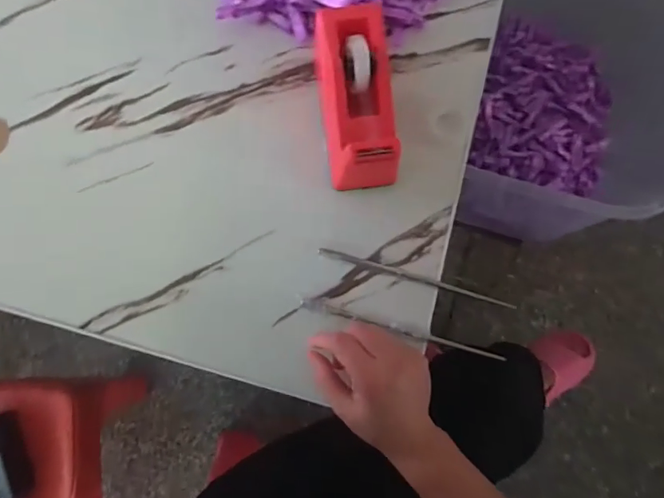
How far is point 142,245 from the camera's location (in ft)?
1.64

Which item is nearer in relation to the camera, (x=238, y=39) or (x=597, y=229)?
(x=238, y=39)

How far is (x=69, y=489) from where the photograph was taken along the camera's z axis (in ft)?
2.35

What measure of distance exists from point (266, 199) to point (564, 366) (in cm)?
76.4

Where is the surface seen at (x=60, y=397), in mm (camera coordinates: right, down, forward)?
(-451, 246, 754)

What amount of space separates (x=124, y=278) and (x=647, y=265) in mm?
1272

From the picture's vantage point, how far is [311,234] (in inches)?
19.60

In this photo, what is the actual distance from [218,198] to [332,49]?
0.19 meters

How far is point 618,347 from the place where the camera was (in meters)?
1.22

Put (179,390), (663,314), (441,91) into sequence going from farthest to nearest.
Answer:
(663,314) > (179,390) > (441,91)

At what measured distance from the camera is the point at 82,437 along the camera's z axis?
74.7cm

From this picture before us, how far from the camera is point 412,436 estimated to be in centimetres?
37.8

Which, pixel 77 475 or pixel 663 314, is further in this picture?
pixel 663 314

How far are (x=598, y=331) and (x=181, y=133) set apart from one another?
3.762 feet

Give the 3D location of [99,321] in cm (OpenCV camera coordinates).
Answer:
(-20.6, 6.4, 40.5)

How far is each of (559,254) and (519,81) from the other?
585mm

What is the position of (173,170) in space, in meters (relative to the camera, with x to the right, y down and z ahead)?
(-0.163, -0.081, 0.475)

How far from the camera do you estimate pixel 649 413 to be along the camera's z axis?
3.852 feet

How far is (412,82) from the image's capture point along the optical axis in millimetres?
490

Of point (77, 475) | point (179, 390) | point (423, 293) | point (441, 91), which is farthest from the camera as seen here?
point (179, 390)

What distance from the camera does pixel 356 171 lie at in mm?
404

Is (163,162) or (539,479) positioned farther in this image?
(539,479)

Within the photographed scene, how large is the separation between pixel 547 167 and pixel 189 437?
3.009ft
